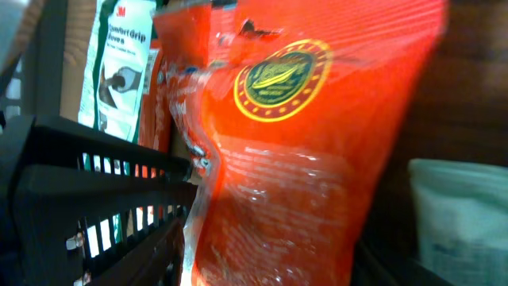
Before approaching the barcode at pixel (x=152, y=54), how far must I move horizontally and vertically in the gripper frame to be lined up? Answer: left: 7.1 centimeters, up: 5.2 centimeters
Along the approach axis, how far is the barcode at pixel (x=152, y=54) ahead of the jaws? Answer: 11.9 centimeters
